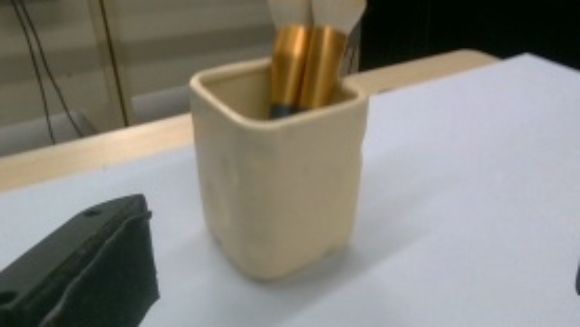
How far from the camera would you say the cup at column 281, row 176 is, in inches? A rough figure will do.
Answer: Roughly 9 inches.
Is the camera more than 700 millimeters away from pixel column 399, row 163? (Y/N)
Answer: N.
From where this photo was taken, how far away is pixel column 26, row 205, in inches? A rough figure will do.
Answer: Roughly 13 inches.
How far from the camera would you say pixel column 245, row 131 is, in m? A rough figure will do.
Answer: Roughly 0.22 meters.
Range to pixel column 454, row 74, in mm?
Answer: Roughly 585 millimeters.
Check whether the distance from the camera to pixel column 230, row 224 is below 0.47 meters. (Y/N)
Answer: Y.
